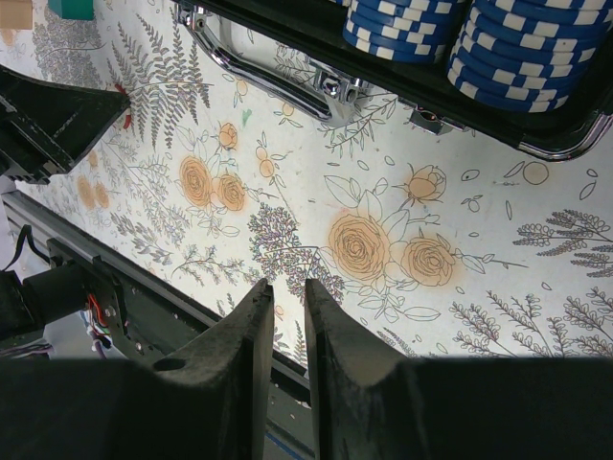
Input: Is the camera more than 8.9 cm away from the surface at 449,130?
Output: yes
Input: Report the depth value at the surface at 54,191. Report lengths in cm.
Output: 52.1
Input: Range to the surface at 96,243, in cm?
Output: 48.6
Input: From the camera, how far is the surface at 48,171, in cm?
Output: 28.3
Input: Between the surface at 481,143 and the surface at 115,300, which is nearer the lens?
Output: surface at 481,143
